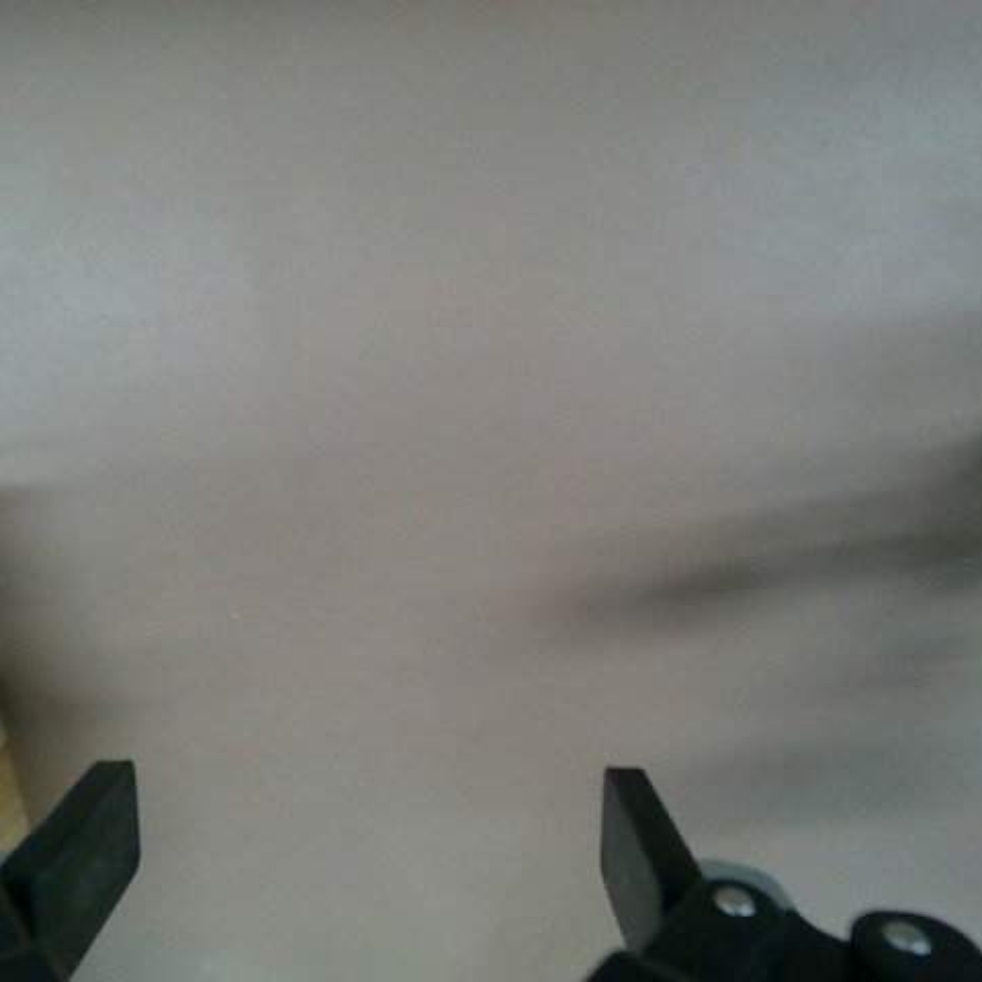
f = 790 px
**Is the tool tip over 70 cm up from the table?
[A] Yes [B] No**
[B] No

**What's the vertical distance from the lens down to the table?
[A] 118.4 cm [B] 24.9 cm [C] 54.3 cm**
[C] 54.3 cm

